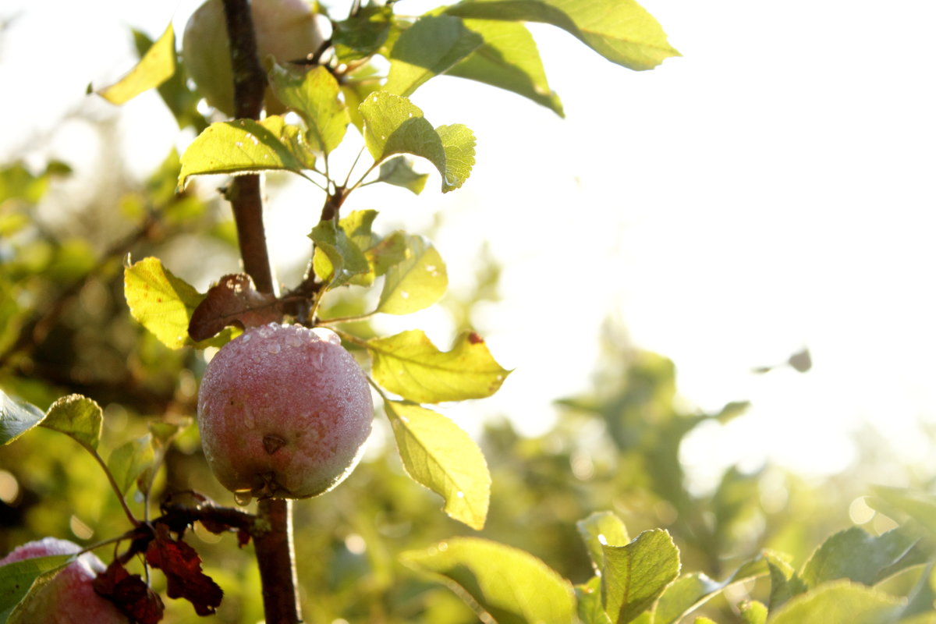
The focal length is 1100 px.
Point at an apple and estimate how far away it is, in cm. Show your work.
Position in the image: (284, 413)
Edges: (239, 498), (328, 330)
Apparent size = √((328 - 239)² + (498 - 330)²) = 190 px
Actual size ≈ 6.6 cm
Distance from the camera = focal length · actual size / apparent size = 1100 · 6.6 / 190 = 38.2 cm
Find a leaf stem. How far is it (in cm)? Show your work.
Position in the image: (113, 484)
Edges: (86, 444), (137, 526)
Apparent size = √((137 - 86)² + (526 - 444)²) = 97 px
Actual size ≈ 3.9 cm
Distance from the camera = focal length · actual size / apparent size = 1100 · 3.9 / 97 = 44.2 cm
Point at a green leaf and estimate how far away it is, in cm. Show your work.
Position in the image: (434, 366)
Edges: (374, 361), (507, 374)
Apparent size = √((507 - 374)² + (374 - 361)²) = 134 px
Actual size ≈ 5.4 cm
Distance from the camera = focal length · actual size / apparent size = 1100 · 5.4 / 134 = 44.3 cm
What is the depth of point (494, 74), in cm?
50.2
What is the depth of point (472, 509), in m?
0.44
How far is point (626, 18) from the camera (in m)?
0.46
